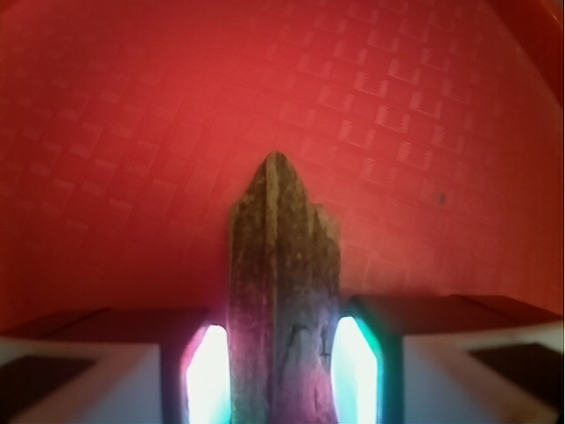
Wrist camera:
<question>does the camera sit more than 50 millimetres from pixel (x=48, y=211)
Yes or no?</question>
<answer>yes</answer>
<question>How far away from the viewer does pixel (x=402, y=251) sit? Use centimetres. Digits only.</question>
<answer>7.5</answer>
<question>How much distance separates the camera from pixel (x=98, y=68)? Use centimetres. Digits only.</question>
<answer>8.1</answer>
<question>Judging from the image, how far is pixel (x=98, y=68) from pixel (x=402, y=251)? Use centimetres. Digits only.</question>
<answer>9.9</answer>
